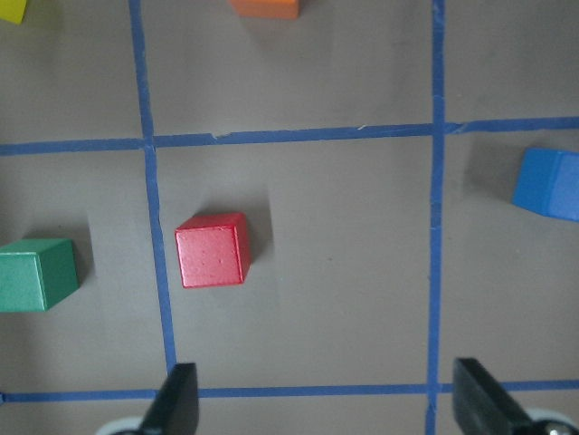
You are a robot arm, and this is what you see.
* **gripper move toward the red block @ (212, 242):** 2.9 inches to the left / 0.8 inches up / 6.6 inches forward
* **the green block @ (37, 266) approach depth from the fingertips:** 6.8 inches
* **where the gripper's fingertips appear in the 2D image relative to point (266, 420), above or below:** above
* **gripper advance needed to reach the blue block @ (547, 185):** 6.3 inches
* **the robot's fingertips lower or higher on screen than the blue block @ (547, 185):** lower
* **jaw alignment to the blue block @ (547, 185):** 7.0 inches to the right / 2.5 inches up
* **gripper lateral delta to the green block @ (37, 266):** 8.4 inches to the left
